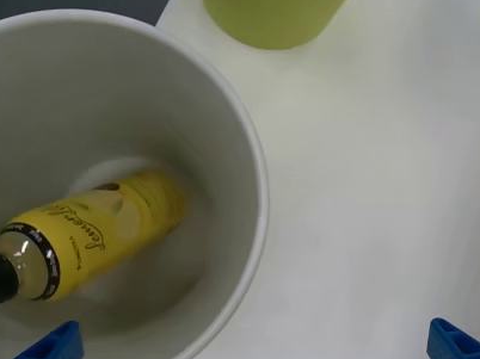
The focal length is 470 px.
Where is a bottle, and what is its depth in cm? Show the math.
Pixel: (84, 235)
Edge pixels: (61, 200), (88, 279)
Apparent size = √((88 - 61)² + (279 - 200)²) = 83 px
Actual size ≈ 5.9 cm
Depth = focal length · actual size / apparent size = 470 · 5.9 / 83 = 33.4 cm
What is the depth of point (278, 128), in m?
0.499
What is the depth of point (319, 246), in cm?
48.3
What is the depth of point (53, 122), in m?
0.361
